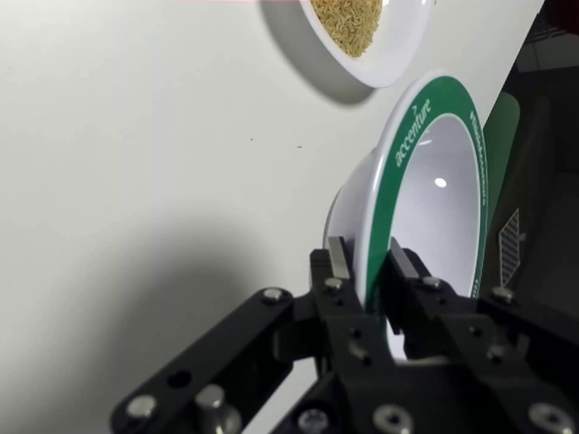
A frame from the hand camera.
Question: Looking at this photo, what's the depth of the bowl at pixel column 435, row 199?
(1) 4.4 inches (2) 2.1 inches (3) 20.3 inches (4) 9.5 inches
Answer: 4

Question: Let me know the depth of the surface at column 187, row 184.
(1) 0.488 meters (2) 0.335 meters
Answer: 2

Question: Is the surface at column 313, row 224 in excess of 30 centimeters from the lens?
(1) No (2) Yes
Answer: 2

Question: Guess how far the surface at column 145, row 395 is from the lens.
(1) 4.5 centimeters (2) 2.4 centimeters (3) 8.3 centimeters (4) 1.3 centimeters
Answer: 3

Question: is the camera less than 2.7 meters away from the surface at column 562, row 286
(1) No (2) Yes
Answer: 2

